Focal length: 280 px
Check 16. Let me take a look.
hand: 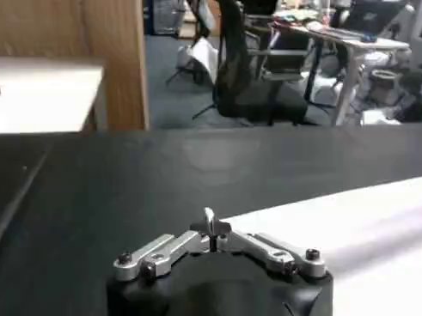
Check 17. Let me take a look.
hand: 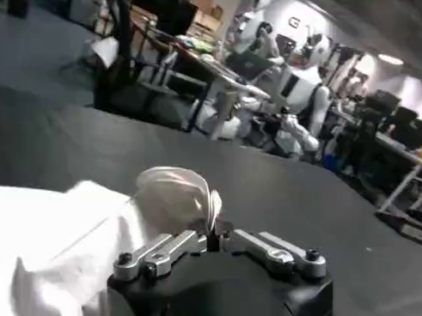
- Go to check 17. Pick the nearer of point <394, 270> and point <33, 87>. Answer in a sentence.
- Point <394, 270> is nearer the lens.
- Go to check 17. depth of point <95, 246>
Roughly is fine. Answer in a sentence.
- Point <95, 246> sits about 24 centimetres away.
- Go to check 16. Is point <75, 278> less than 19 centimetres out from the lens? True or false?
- False
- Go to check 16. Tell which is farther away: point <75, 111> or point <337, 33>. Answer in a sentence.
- I'd go with point <337, 33>.
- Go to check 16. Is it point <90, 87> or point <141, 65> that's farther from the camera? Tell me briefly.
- Point <141, 65>, I'd say.
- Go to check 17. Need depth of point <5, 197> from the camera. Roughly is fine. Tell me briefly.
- Around 27 centimetres.
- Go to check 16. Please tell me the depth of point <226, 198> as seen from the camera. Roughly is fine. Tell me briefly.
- Roughly 39 centimetres from the viewpoint.
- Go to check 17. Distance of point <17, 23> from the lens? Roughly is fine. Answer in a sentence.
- It's 380 centimetres away.
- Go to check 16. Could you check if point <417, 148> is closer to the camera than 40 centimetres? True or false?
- False
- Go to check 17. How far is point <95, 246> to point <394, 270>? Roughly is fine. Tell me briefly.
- Looks like 51 centimetres.
